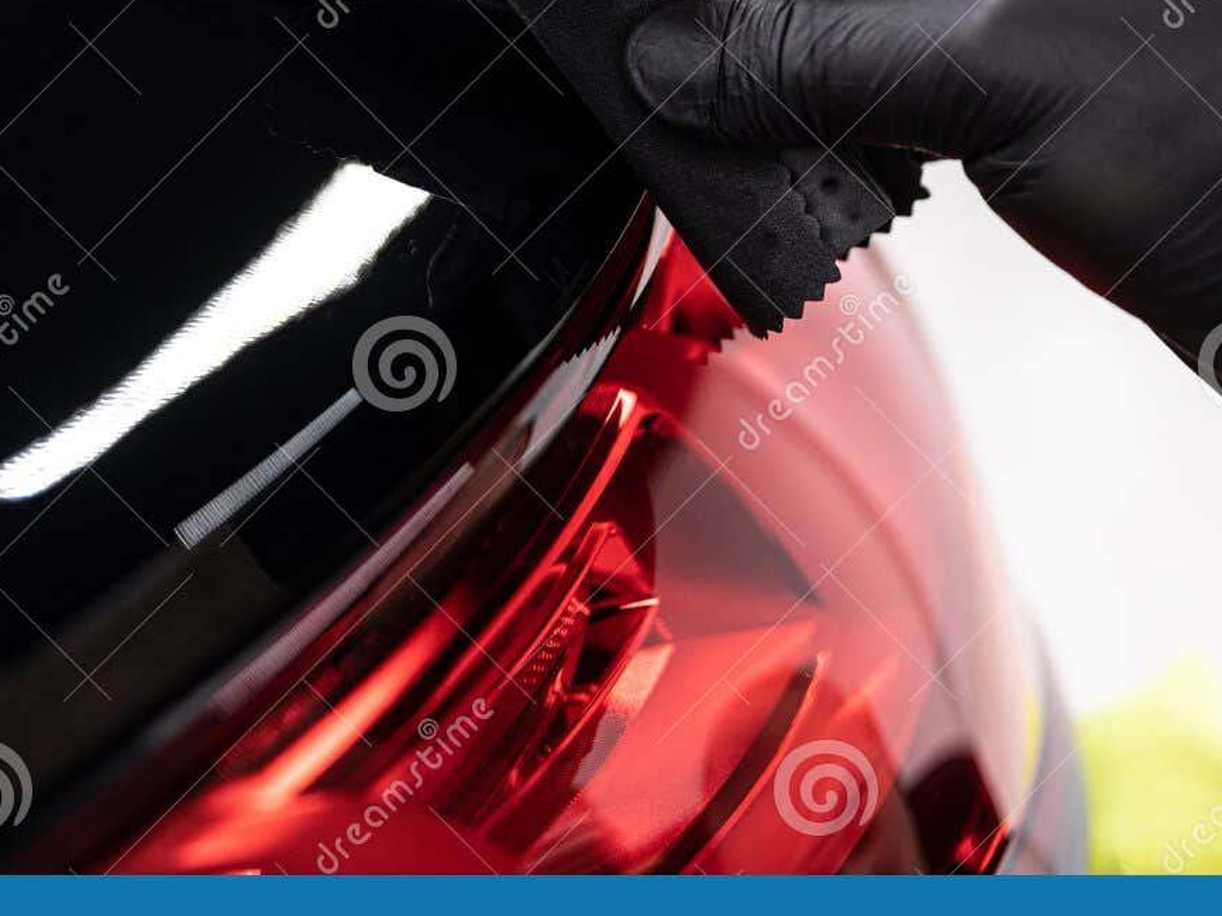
does the camera sit more than 30 cm from the taillight lens at (673, 644)
(yes/no)

yes

Estimate the distance that separates the black nitrile glove at (1118, 58) and the taillight lens at (673, 644).

around 16.1 cm

Quick one: depth of the black nitrile glove at (1118, 58)?

around 53.4 cm

What's the length of the vector from the spot at pixel (551, 736) to the spot at pixel (773, 754)?

around 4.1 cm

Tell me the distance between the camera and the spot at pixel (34, 582).

around 39.8 cm

Depth reading at the spot at pixel (551, 736)?

around 44.2 cm

